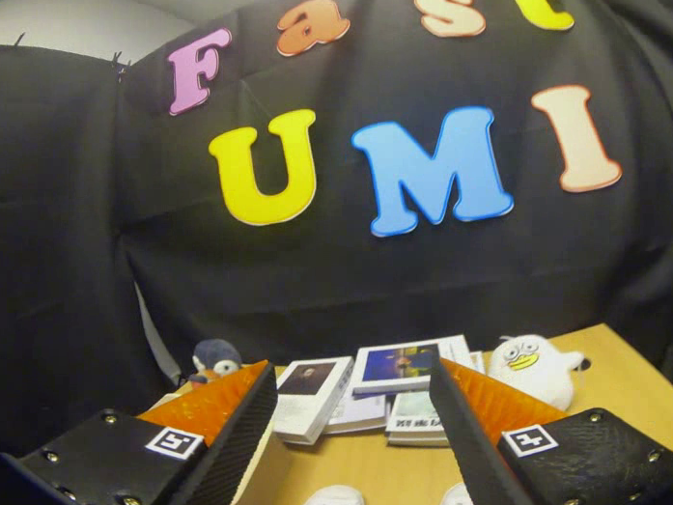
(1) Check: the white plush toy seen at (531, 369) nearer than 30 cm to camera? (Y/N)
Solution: N.
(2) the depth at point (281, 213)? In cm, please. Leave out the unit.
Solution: 86.7
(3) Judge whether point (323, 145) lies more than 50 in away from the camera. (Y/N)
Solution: N.
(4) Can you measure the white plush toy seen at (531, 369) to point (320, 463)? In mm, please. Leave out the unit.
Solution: 404
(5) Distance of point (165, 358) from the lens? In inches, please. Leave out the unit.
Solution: 46.8
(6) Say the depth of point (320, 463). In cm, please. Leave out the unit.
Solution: 44.3
